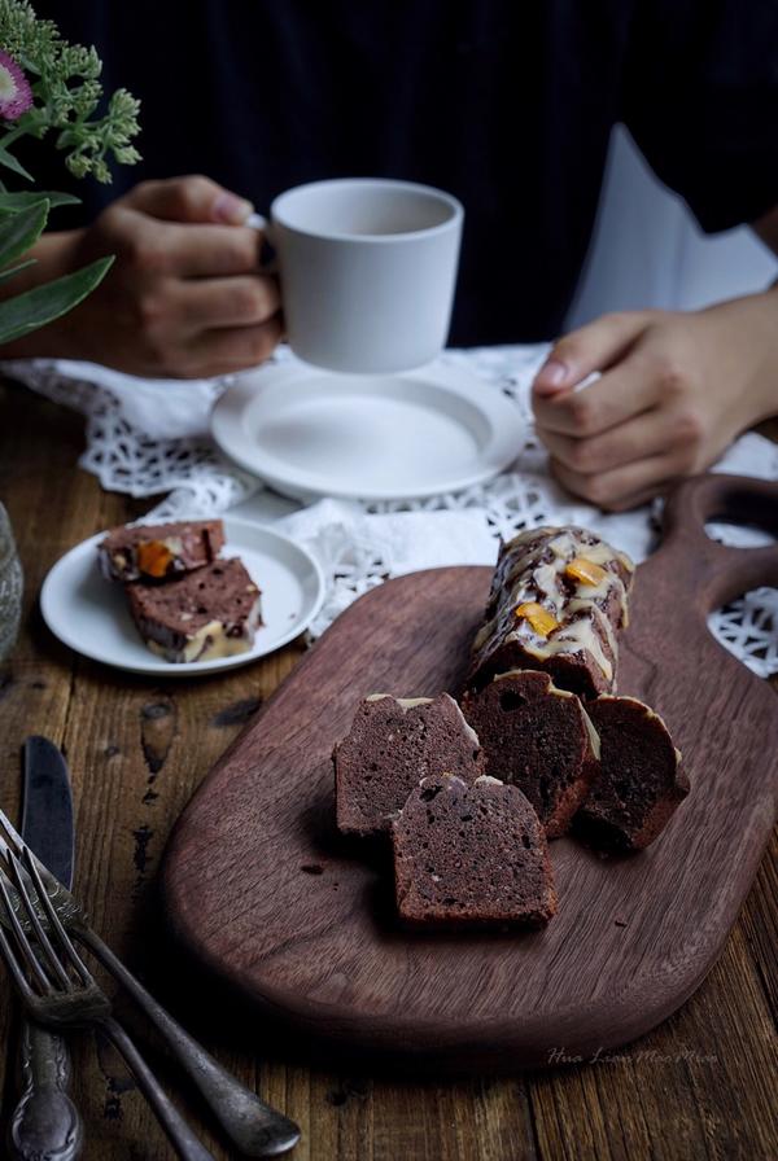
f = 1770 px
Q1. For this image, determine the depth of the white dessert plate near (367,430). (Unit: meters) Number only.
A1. 0.873

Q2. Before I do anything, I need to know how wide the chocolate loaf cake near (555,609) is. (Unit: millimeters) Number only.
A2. 57

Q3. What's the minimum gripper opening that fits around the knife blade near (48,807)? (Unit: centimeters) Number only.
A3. 1.8

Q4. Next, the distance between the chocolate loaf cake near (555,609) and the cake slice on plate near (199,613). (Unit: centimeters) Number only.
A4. 14.5

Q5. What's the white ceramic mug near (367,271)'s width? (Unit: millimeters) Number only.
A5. 90

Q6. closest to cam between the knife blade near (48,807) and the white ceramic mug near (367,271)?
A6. knife blade

